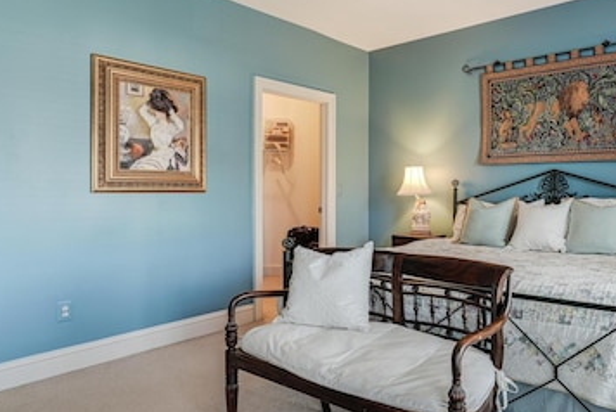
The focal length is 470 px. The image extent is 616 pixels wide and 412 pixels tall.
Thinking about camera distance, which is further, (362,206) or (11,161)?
(362,206)

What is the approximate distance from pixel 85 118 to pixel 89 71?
12.3 inches

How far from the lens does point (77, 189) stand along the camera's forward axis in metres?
3.26

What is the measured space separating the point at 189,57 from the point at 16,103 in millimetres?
1224

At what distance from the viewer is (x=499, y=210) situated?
340 cm

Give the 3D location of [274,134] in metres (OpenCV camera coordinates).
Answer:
(-0.43, -1.03, 6.76)

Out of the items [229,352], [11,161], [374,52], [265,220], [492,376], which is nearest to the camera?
[492,376]

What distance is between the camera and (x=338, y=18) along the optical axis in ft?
14.0

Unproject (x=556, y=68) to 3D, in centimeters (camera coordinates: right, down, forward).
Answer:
(211, -117, 364)

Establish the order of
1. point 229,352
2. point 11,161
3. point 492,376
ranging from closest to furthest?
point 492,376, point 229,352, point 11,161

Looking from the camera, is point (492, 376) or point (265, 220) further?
point (265, 220)

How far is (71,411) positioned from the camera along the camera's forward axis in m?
2.70

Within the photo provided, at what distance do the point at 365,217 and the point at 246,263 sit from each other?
64.4 inches

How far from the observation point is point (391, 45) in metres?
4.98

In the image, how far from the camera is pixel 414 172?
4487 millimetres

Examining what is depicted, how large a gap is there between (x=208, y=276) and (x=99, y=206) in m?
1.01

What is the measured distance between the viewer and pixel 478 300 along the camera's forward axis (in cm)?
198

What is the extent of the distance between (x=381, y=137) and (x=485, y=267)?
11.2 feet

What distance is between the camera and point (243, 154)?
4.14 m

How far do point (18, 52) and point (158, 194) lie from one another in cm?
120

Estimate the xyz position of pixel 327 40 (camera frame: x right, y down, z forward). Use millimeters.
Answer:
(237, -1716, 4792)

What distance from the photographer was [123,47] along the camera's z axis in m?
3.44
